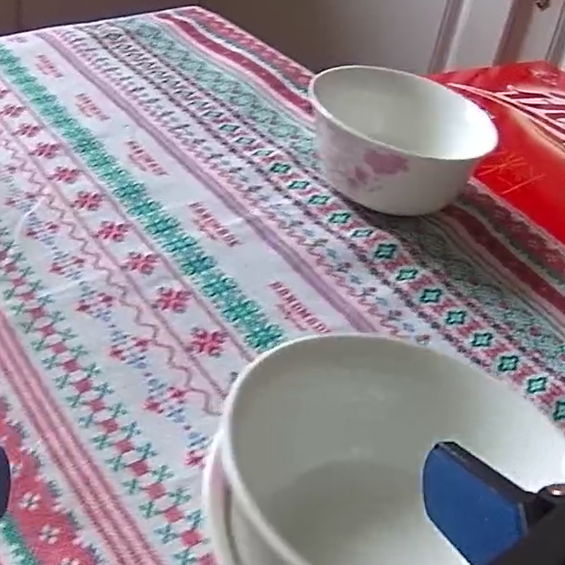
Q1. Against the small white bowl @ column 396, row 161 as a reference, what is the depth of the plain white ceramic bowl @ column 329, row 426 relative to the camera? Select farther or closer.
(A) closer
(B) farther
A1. (A)

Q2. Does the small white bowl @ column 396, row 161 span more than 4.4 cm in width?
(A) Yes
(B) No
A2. (A)

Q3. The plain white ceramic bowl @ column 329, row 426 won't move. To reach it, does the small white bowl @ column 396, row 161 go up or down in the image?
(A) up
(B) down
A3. (B)

